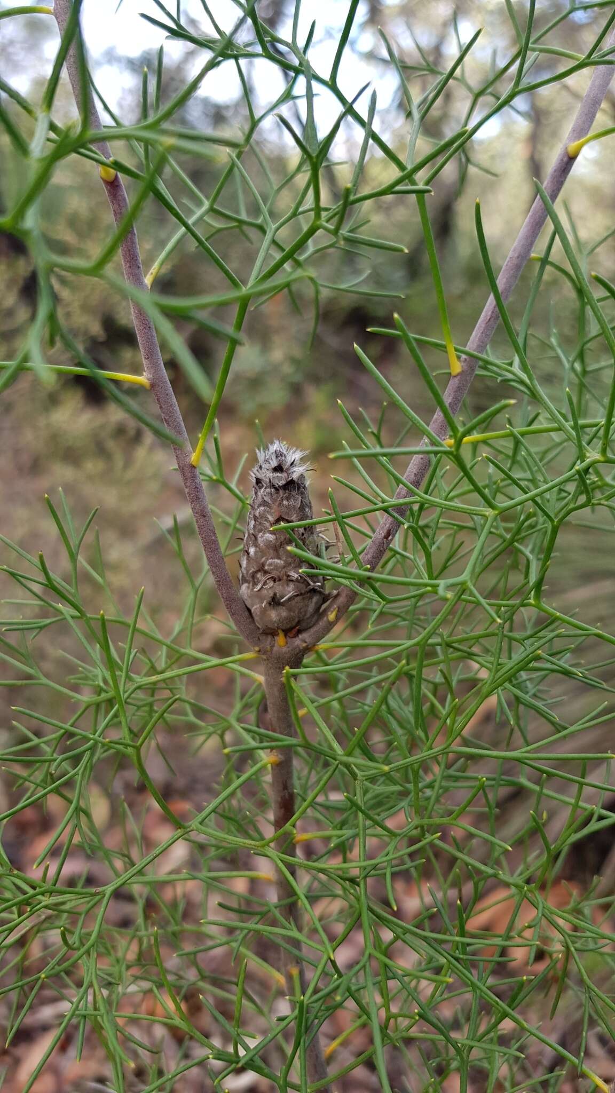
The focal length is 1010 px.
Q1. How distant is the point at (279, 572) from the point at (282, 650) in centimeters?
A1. 2 centimetres

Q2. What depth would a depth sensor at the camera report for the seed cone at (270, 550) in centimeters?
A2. 21 centimetres

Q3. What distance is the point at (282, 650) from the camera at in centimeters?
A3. 22 centimetres

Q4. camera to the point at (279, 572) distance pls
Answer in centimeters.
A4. 21 centimetres

